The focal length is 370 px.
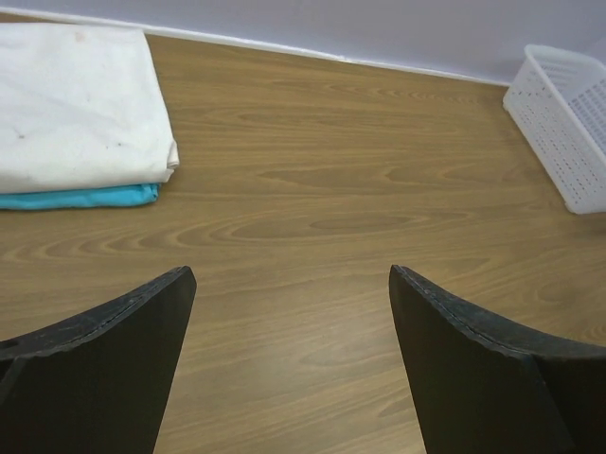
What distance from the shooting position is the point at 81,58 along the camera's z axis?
391 millimetres

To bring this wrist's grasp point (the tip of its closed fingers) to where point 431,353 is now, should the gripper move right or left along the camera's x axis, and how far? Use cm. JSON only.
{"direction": "right", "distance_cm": 4.1}

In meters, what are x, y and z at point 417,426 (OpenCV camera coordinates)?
(0.112, 0.195, 0.369)

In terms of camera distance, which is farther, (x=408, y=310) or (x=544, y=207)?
(x=544, y=207)

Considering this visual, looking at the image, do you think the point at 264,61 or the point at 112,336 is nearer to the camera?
the point at 112,336

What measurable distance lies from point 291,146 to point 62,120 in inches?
10.04

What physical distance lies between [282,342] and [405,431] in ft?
0.494

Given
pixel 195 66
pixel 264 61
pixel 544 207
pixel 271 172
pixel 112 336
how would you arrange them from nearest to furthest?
1. pixel 112 336
2. pixel 271 172
3. pixel 195 66
4. pixel 264 61
5. pixel 544 207

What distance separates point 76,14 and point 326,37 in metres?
0.354

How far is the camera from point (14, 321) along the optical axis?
29.4cm

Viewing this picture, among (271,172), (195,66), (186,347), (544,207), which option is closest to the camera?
(186,347)

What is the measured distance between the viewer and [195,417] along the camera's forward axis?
306 millimetres

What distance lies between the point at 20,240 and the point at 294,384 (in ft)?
0.912

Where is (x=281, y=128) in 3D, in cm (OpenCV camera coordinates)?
(-3.2, -14.1, 50.0)

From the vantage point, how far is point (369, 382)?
374 millimetres

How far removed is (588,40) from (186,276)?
981mm

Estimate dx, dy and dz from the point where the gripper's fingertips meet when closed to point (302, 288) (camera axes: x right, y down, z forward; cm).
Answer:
(0.2, 4.3, 24.8)

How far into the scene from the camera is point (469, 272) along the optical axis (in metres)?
0.494

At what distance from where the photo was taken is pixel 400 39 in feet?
2.099

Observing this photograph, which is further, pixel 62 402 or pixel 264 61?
pixel 264 61

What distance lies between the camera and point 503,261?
52.9cm

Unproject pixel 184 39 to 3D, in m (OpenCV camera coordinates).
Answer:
(-0.170, -0.270, 0.513)

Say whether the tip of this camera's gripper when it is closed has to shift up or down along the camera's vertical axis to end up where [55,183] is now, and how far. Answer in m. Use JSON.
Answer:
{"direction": "up", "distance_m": 0.059}

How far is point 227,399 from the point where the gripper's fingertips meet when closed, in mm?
224

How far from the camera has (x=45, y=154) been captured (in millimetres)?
321

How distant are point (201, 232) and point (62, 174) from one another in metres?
0.133

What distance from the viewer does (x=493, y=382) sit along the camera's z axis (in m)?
0.069
